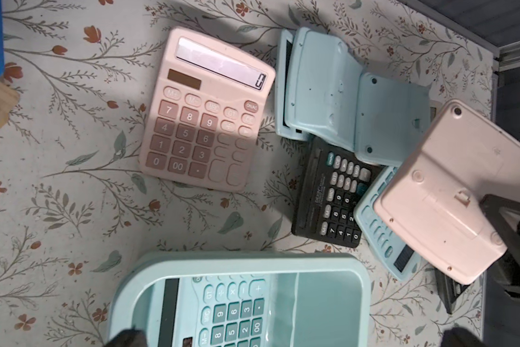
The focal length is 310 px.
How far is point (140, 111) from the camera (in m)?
0.326
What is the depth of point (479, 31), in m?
0.653
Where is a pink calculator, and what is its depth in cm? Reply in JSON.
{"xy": [214, 82], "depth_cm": 33.7}
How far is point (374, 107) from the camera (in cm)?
43.1
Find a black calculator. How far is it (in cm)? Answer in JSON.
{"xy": [337, 178], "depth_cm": 42.5}
